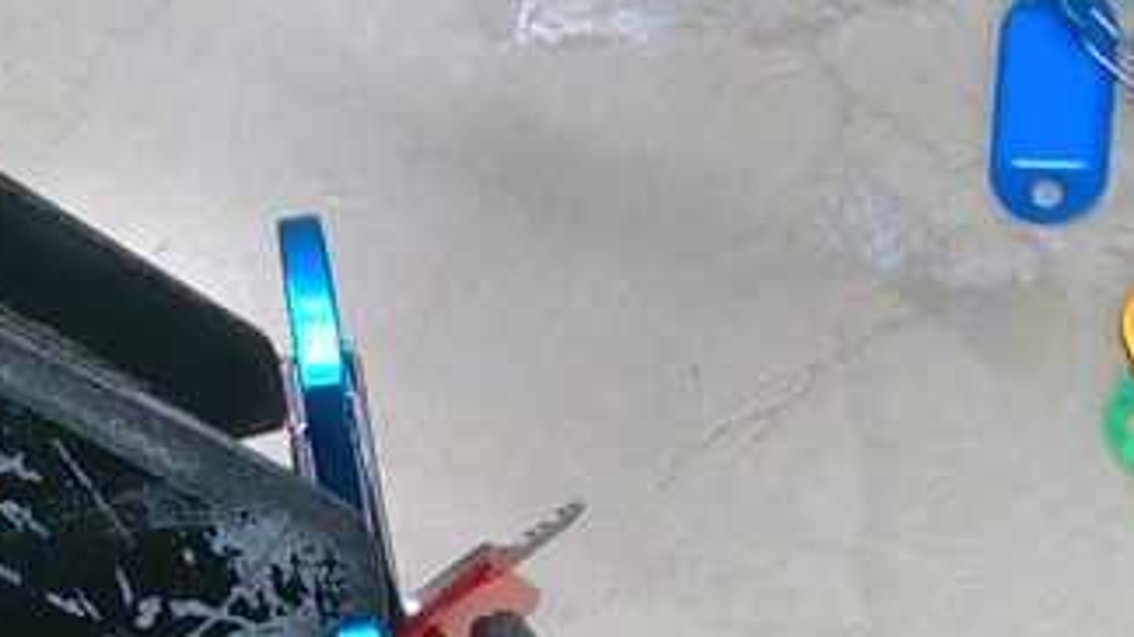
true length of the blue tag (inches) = 1.7
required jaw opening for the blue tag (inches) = 0.9
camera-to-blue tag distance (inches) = 10.7
